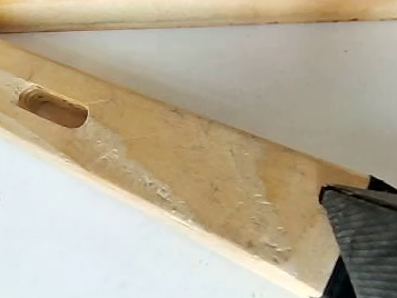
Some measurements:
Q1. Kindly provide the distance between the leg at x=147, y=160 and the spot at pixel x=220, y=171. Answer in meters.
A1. 0.025m

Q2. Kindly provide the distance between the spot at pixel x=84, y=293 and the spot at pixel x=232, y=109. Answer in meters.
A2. 0.090m

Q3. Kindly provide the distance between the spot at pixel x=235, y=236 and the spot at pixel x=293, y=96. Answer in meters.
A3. 0.061m

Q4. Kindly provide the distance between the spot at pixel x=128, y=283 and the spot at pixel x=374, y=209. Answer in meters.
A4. 0.082m

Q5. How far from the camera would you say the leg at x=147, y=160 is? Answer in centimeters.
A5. 11.4cm

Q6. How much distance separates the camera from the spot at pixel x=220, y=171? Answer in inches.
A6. 4.3in

